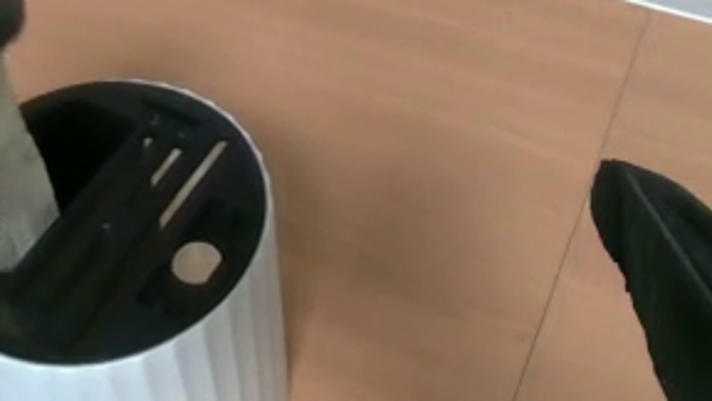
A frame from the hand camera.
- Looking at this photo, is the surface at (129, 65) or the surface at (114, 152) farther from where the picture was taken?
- the surface at (129, 65)
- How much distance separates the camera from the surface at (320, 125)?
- 59.7 cm
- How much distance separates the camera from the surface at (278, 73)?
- 63.1 cm
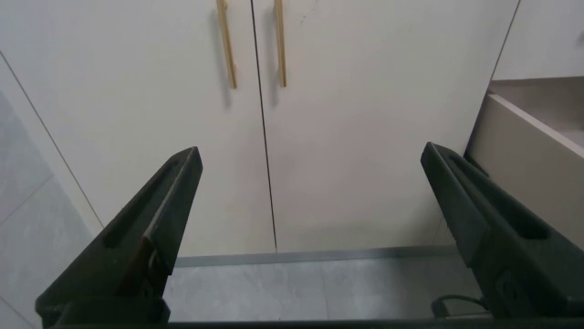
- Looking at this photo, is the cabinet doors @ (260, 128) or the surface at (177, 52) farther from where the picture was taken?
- the cabinet doors @ (260, 128)
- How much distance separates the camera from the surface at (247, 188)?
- 62.4 cm
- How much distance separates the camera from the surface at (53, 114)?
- 49.2 cm
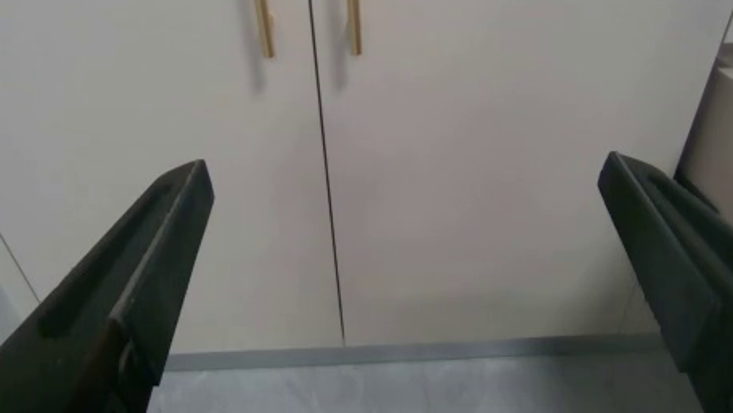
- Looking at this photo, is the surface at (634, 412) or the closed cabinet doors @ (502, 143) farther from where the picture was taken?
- the surface at (634, 412)
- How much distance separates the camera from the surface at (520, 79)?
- 51.6 cm
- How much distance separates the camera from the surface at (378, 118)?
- 53.4 cm
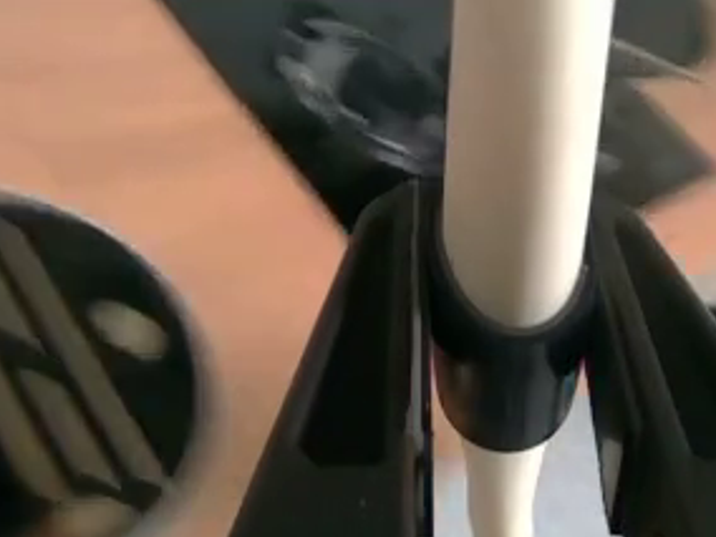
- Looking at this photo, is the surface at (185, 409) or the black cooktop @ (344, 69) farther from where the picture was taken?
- the black cooktop @ (344, 69)
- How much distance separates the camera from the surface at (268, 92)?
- 70.5 cm
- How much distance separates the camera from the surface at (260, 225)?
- 60.8 cm
